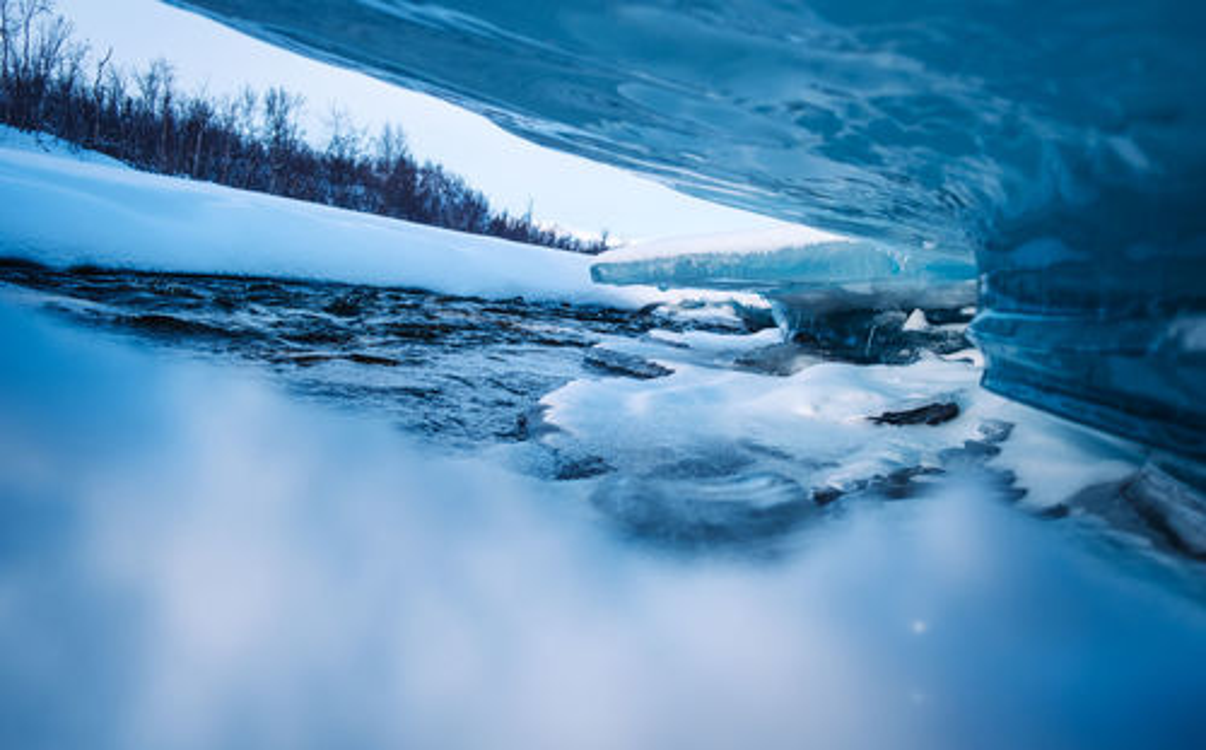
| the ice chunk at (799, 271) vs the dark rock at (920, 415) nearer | The dark rock. |
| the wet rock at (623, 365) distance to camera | 201.6 cm. |
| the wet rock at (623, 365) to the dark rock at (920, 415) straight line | 86.1 cm. |
